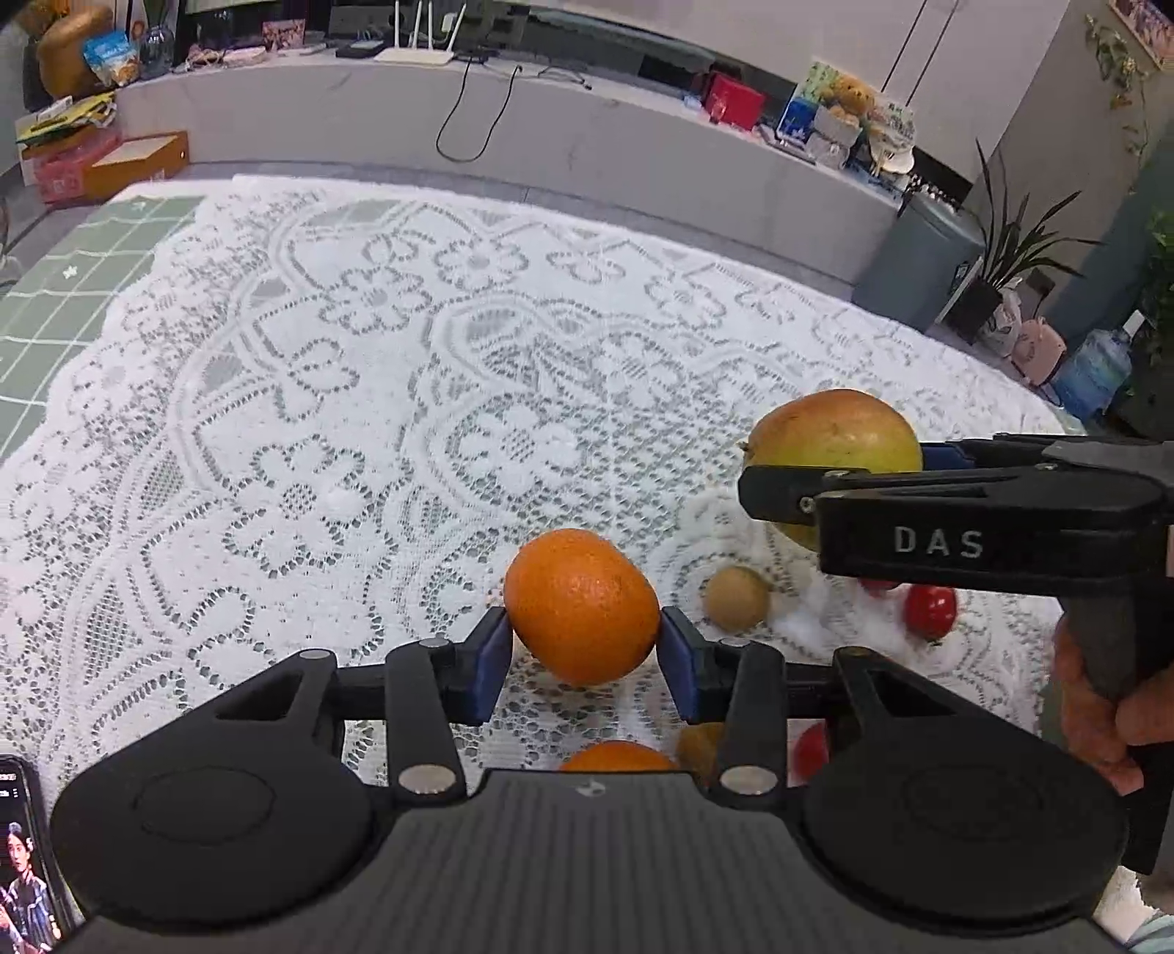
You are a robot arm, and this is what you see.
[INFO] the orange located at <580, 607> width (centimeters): 4.4
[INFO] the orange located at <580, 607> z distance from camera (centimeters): 13.3
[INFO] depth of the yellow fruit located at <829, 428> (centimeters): 17.6
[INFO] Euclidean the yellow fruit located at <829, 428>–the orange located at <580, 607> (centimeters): 10.7
